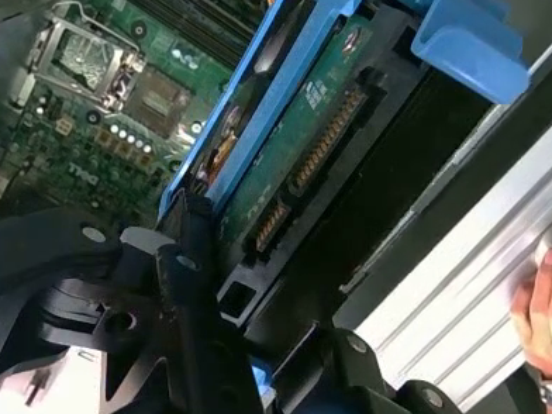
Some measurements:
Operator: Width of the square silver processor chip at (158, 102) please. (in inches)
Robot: 1.6 in
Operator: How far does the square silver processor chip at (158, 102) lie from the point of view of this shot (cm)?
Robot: The camera is 42.5 cm from the square silver processor chip at (158, 102).
